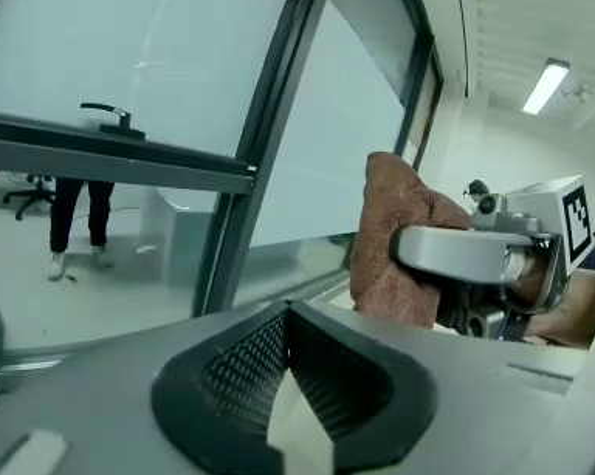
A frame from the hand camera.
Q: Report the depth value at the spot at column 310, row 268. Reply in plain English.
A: The distance between the lens and the spot at column 310, row 268 is 1.90 m.
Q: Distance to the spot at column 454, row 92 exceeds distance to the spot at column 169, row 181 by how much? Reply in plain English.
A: Compared with the spot at column 169, row 181, the spot at column 454, row 92 is farther from the lens by 1.77 m.
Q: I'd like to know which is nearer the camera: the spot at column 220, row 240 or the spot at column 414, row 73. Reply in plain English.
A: Between the spot at column 414, row 73 and the spot at column 220, row 240, the nearer to the camera turns out to be the spot at column 220, row 240.
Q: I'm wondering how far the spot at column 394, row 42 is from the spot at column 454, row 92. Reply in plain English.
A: From the spot at column 454, row 92 to the spot at column 394, row 42 it is 1.81 m.
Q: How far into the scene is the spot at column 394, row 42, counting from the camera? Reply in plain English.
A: The spot at column 394, row 42 lies at roughly 1.26 m from the camera.
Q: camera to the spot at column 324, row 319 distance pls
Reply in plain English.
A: The spot at column 324, row 319 lies at roughly 0.10 m from the camera.
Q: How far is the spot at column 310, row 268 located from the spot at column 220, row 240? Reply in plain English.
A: The vector from the spot at column 310, row 268 to the spot at column 220, row 240 has a length of 1.05 m.
